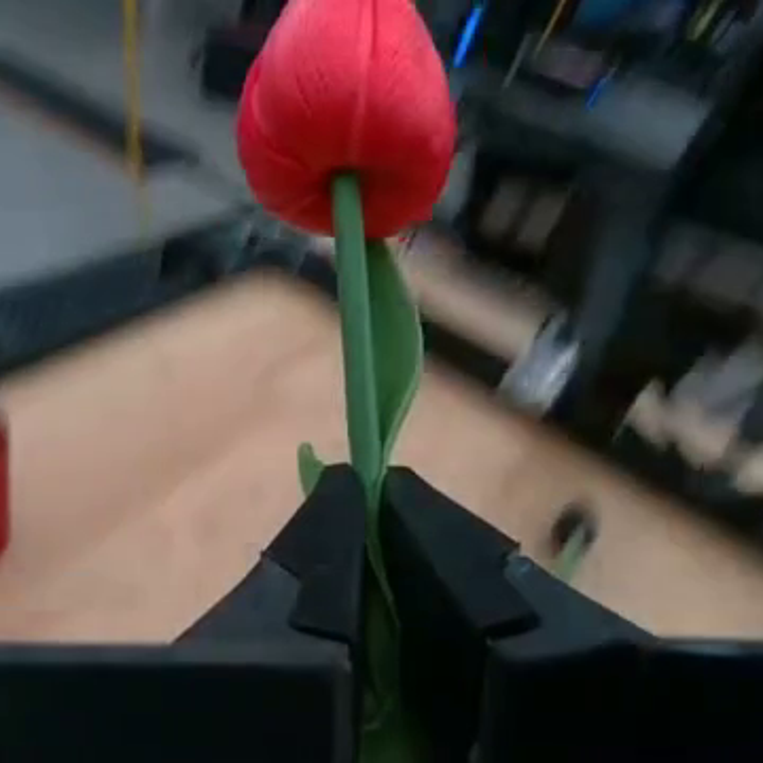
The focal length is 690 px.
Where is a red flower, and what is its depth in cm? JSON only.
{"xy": [346, 102], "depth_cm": 10.4}
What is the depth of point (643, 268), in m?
0.209
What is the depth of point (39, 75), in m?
3.581
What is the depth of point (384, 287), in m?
0.118
